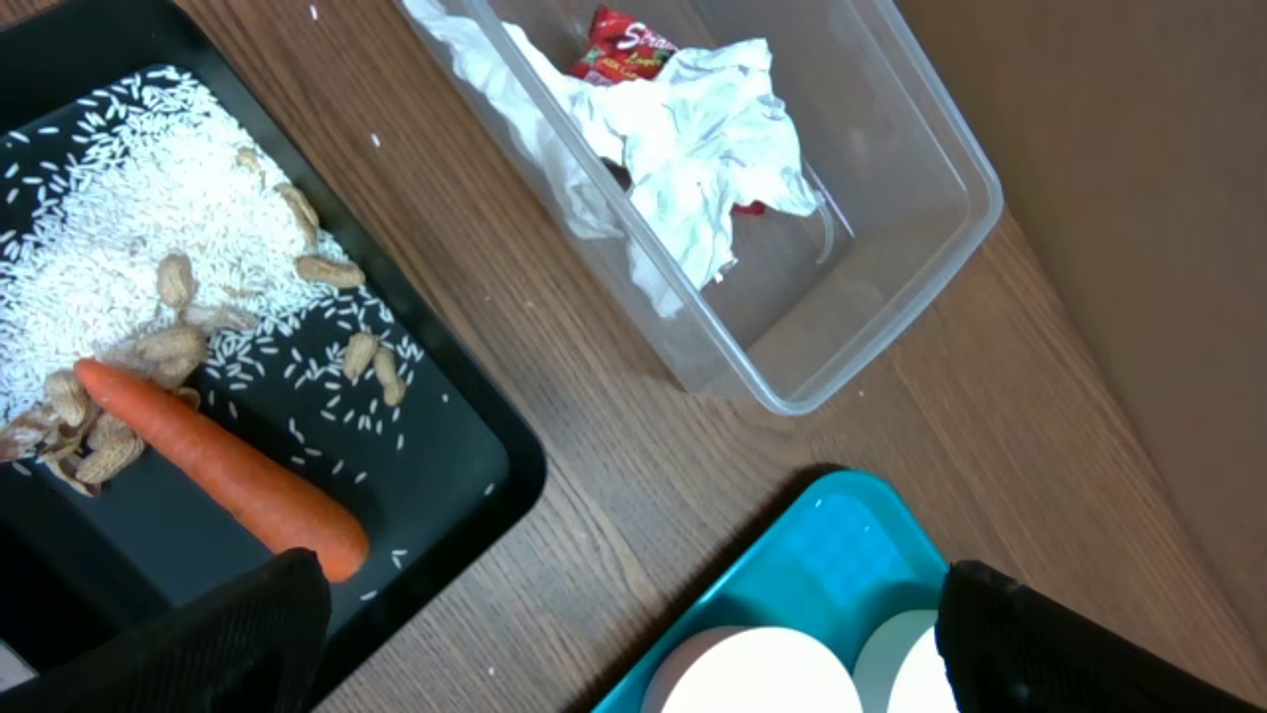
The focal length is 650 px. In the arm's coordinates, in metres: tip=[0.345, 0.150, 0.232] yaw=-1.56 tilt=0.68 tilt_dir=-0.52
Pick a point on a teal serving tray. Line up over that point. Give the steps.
Teal serving tray: pixel (842, 567)
Where the gripper would land: (450, 478)
Error right in the picture ≈ 0.234 m
Error up in the picture ≈ -0.058 m
Picture right, in the arm's axes = (cos(yaw), sin(yaw)) = (cos(-1.56), sin(-1.56)) = (0.011, -1.000)
Picture up, in the arm's axes = (-sin(yaw), cos(yaw)) = (1.000, 0.011)
Move = error right × picture right + error up × picture up = 0.234 × (0.011, -1.000) + (-0.058) × (1.000, 0.011) = (-0.055, -0.235) m
Goal = tip + move = (0.345, 0.150) + (-0.055, -0.235) = (0.290, -0.085) m
Length of the move = √((-0.055)² + (-0.235)²) = 0.241 m
Already lined up (within 0.02 m)? 0.241 ≥ 0.02, so no
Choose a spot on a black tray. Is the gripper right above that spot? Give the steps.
Black tray: pixel (125, 553)
Where the gripper would land: (450, 478)
Error right in the picture ≈ -0.131 m
Error up in the picture ≈ -0.030 m
Picture right, in the arm's axes = (cos(yaw), sin(yaw)) = (cos(-1.56), sin(-1.56)) = (0.011, -1.000)
Picture up, in the arm's axes = (-sin(yaw), cos(yaw)) = (1.000, 0.011)
Move = error right × picture right + error up × picture up = -0.131 × (0.011, -1.000) + (-0.030) × (1.000, 0.011) = (-0.031, 0.131) m
Goal = tip + move = (0.345, 0.150) + (-0.031, 0.131) = (0.314, 0.281) m
Length of the move = √((-0.031)² + 0.131²) = 0.135 m
Lined up (within 0.02 m)? 0.135 ≥ 0.02, so no
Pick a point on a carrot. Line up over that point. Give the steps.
Carrot: pixel (288, 513)
Where the gripper would land: (450, 478)
Error right in the picture ≈ -0.068 m
Error up in the picture ≈ -0.012 m
Picture right, in the arm's axes = (cos(yaw), sin(yaw)) = (cos(-1.56), sin(-1.56)) = (0.011, -1.000)
Picture up, in the arm's axes = (-sin(yaw), cos(yaw)) = (1.000, 0.011)
Move = error right × picture right + error up × picture up = -0.068 × (0.011, -1.000) + (-0.012) × (1.000, 0.011) = (-0.013, 0.068) m
Goal = tip + move = (0.345, 0.150) + (-0.013, 0.068) = (0.332, 0.218) m
Length of the move = √((-0.013)² + 0.068²) = 0.069 m
Already lined up (within 0.02 m)? 0.069 ≥ 0.02, so no
